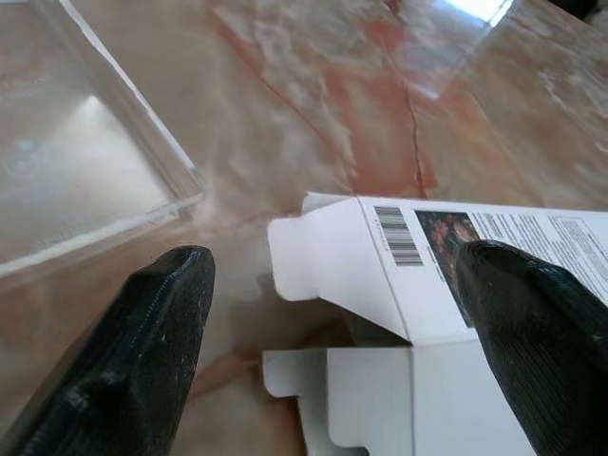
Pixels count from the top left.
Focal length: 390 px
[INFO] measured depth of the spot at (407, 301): 13cm
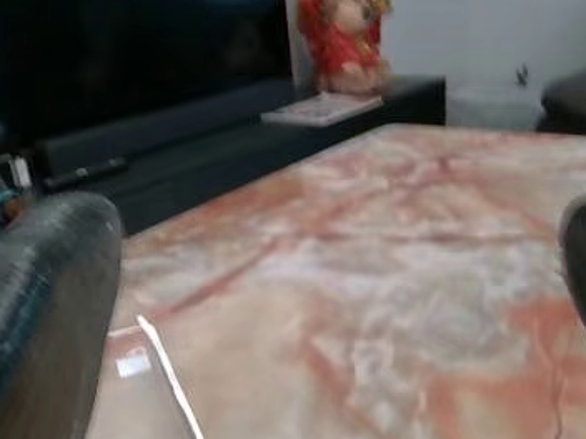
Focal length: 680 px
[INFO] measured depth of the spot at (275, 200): 69cm
